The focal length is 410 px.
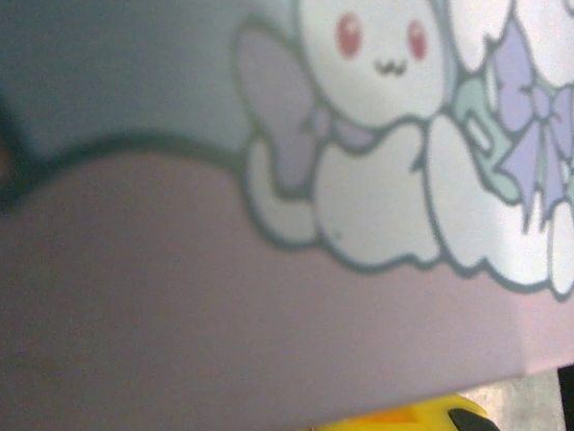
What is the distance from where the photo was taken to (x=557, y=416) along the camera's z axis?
273 millimetres

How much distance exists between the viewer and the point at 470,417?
0.196ft

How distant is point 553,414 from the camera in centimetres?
26.8

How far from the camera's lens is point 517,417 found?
9.10 inches

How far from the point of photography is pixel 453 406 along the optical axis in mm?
63

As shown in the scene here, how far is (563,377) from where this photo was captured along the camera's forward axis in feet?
0.506

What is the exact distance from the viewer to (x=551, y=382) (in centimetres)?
26.0

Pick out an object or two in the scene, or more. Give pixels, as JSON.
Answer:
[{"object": "pastel cartoon tin", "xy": [386, 119]}]
